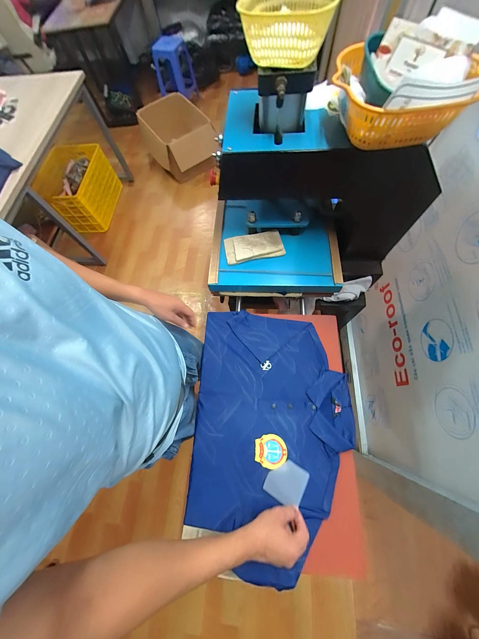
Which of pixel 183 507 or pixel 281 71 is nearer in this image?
pixel 281 71

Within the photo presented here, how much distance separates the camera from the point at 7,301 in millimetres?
188

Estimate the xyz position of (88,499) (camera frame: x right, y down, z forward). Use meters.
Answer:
(-0.159, 0.190, 0.233)

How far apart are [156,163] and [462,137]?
224.7 centimetres

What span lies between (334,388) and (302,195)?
20.94 inches

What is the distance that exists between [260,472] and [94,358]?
0.48 metres

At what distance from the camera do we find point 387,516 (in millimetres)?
1128

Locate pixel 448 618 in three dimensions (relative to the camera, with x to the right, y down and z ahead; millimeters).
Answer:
(911, 1299, 960)

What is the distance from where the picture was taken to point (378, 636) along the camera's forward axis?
98.1 cm

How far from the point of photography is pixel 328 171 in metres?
0.52

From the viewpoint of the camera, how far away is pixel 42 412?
0.615 feet

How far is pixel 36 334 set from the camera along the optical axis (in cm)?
20.9

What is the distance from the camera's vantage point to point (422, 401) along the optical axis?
2.358 ft

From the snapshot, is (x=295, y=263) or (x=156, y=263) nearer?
(x=295, y=263)

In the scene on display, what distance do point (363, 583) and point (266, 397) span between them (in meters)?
1.18

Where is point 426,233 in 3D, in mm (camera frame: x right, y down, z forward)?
(629, -289, 740)

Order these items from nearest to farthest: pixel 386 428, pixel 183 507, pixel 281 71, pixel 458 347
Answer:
pixel 281 71 < pixel 458 347 < pixel 386 428 < pixel 183 507

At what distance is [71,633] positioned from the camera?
0.802 feet

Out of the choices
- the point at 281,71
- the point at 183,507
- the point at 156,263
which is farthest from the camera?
the point at 156,263

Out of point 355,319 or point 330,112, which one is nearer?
point 330,112

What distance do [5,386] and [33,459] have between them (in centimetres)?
6.2

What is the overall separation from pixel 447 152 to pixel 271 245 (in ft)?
1.89

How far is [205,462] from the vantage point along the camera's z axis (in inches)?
21.84
